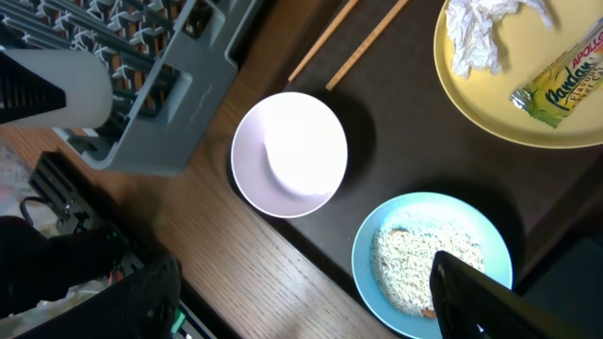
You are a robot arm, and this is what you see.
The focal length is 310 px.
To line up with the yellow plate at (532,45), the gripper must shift right.
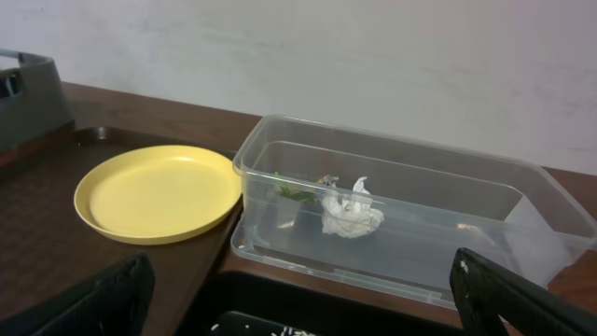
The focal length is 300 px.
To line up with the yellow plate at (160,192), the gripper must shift left.
